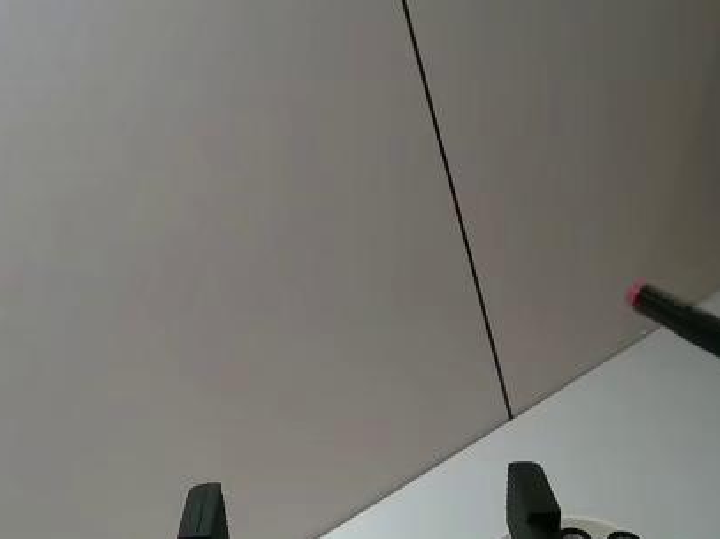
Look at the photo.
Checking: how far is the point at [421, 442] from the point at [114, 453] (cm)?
About 26.2 cm apart.
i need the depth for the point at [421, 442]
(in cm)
It's roughly 61.5 cm from the lens.
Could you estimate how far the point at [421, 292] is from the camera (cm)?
Approximately 59.6 cm.
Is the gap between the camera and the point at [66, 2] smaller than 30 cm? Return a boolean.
False
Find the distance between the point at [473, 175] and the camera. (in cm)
It's roughly 60.6 cm from the lens.
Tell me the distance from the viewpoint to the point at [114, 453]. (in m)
The point at [114, 453] sits about 0.490 m away.
